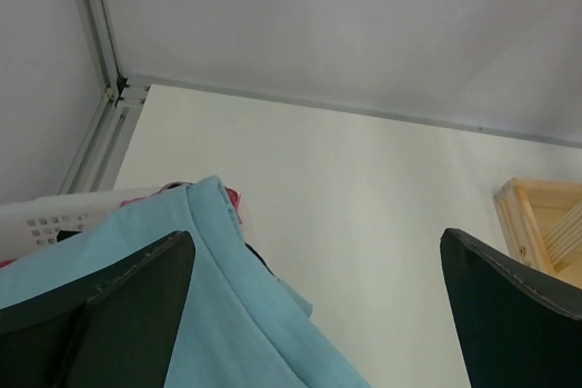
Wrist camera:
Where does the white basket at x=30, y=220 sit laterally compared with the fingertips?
Approximately 27.5 centimetres to the left.
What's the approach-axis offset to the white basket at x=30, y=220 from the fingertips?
15.7 centimetres.
